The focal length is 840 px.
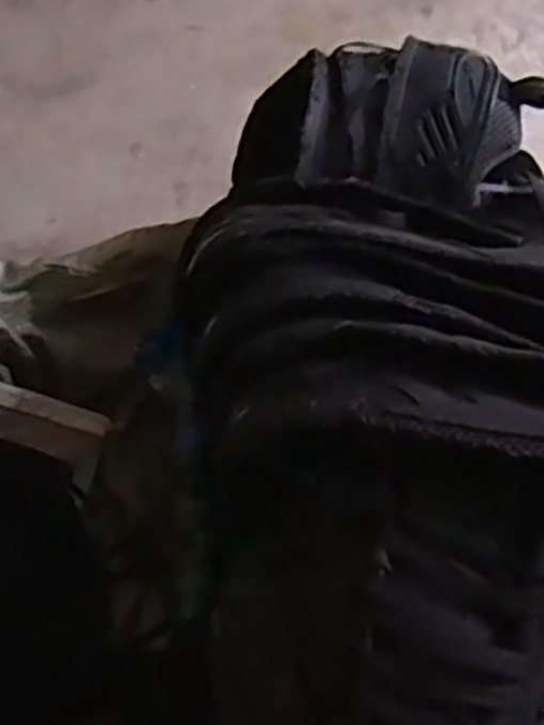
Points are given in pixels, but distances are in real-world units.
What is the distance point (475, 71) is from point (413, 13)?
589 mm

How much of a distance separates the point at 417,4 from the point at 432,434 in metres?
0.906

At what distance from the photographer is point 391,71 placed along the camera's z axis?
1.768ft

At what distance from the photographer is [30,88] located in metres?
0.999

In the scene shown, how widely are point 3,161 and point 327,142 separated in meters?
0.525

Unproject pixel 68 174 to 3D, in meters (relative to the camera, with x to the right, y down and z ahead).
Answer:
(-0.221, -0.202, 0.941)

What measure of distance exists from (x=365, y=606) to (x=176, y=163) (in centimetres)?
73.5

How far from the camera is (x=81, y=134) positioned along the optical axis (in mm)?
971

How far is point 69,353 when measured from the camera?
0.749 m

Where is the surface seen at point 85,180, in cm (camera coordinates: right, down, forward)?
(-20.2, -19.5, 94.0)

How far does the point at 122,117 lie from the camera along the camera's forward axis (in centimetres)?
98.2

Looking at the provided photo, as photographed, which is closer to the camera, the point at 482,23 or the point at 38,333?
the point at 38,333

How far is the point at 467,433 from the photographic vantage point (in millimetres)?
298

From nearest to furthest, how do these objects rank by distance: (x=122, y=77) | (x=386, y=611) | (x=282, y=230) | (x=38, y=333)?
1. (x=386, y=611)
2. (x=282, y=230)
3. (x=38, y=333)
4. (x=122, y=77)

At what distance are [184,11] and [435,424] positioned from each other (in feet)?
2.885

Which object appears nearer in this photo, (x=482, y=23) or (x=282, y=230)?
(x=282, y=230)

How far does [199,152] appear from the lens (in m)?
0.957

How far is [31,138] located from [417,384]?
756 mm

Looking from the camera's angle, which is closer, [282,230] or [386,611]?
[386,611]

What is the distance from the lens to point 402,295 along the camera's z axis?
14.88 inches

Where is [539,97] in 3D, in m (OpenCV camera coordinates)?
(0.167, -0.163, 0.527)

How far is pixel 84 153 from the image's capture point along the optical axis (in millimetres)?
956

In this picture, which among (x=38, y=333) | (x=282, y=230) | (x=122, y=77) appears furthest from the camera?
(x=122, y=77)
